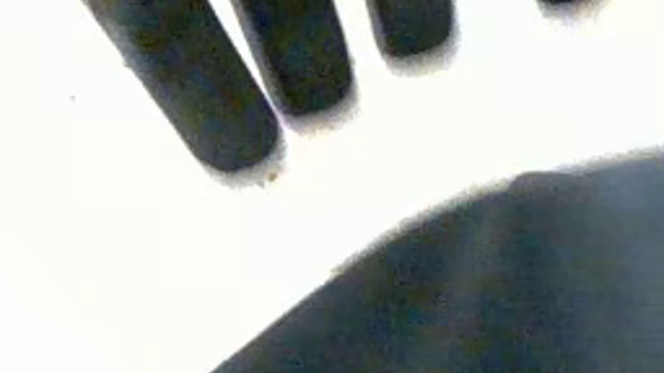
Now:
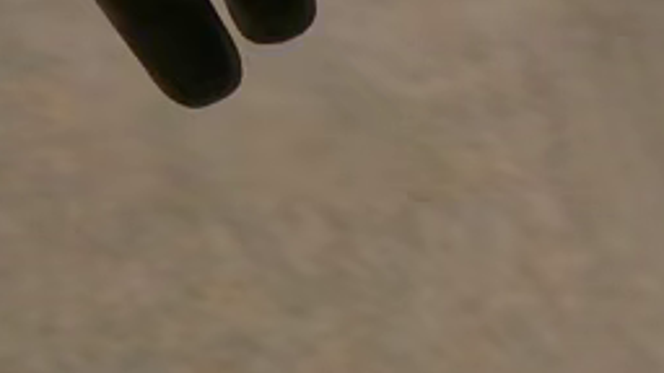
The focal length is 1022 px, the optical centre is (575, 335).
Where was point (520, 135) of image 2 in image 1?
out of view
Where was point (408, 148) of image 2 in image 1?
out of view
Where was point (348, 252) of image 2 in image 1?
out of view
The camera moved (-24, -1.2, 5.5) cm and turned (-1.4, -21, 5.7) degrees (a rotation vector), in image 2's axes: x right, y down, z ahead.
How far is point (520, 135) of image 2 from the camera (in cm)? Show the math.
In image 1: out of view, so can't triangulate
Estimated depth ≈ 60.4 cm
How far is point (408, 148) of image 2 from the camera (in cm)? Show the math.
In image 1: out of view, so can't triangulate
Estimated depth ≈ 58.9 cm
